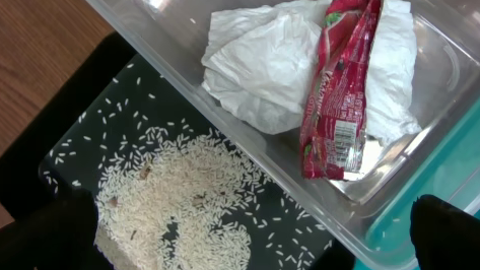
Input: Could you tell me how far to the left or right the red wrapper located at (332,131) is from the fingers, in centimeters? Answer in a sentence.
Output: Laterally, the red wrapper located at (332,131) lies away from the gripper tips by 5.6 centimeters right.
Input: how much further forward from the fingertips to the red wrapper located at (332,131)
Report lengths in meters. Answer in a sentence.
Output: Along the gripper's pointing direction, the red wrapper located at (332,131) lies ahead of the fingertips by 0.131 meters.
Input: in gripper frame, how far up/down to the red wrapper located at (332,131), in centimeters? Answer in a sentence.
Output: In the gripper frame, the vertical correction needed to align with the red wrapper located at (332,131) is 5.9 centimeters down.
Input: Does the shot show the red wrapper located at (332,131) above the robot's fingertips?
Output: Yes.
